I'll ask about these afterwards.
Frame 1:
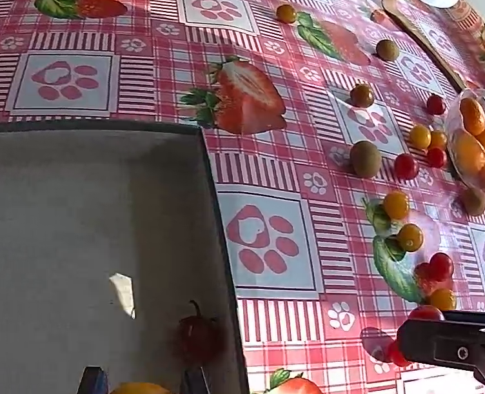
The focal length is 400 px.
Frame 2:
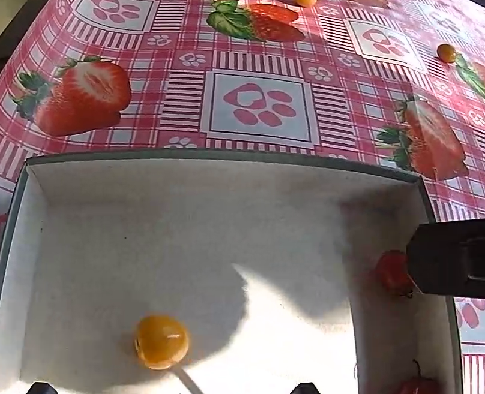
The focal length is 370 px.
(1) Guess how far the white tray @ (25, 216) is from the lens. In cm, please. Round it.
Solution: About 16 cm.
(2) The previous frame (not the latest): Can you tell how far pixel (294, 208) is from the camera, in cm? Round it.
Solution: Its depth is about 26 cm.
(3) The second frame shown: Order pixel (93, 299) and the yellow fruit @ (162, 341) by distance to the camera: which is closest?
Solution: It's the yellow fruit @ (162, 341).
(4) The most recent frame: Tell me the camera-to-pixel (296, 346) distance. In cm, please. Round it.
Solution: Pixel (296, 346) sits about 16 cm away.
